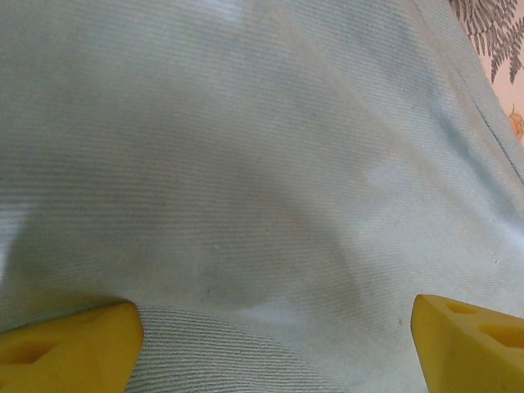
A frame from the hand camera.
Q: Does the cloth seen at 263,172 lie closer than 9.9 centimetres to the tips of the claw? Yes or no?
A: Yes
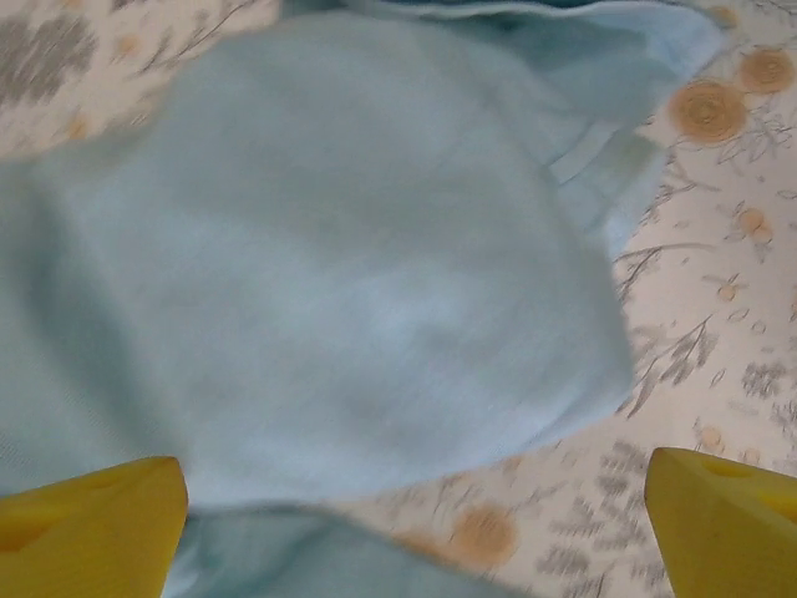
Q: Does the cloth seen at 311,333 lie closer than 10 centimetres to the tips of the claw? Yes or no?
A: Yes
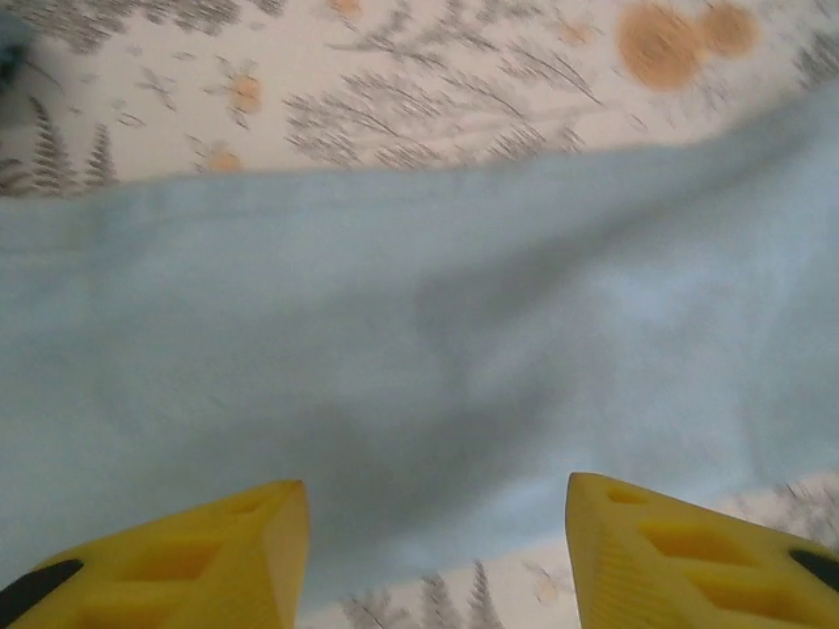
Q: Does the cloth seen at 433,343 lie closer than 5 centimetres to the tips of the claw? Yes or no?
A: No
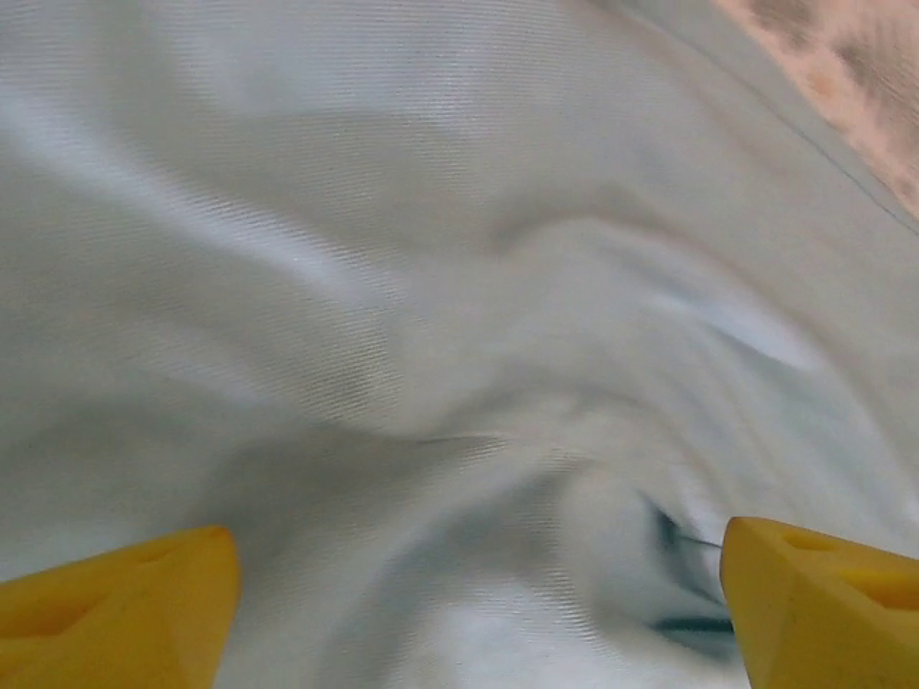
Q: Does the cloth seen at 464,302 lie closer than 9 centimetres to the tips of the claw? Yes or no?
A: No
